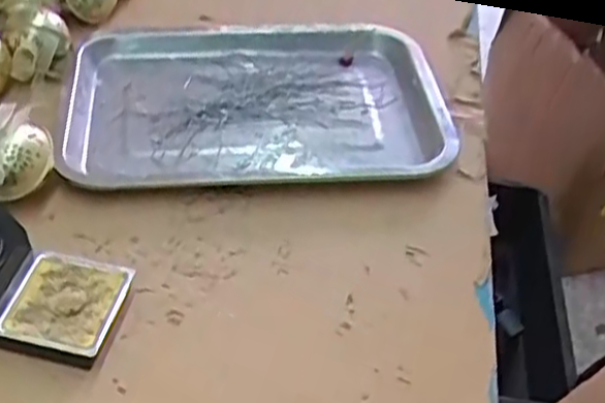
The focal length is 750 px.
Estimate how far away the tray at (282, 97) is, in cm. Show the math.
Endpoints: (60, 110), (445, 100)
Real size ≈ 31.9 cm
Size in the image = √((445 − 60)² + (110 − 100)²) = 385 px
Distance from the camera = focal length × real size ÷ size in the image = 750 × 31.9 ÷ 385 = 62.1 cm
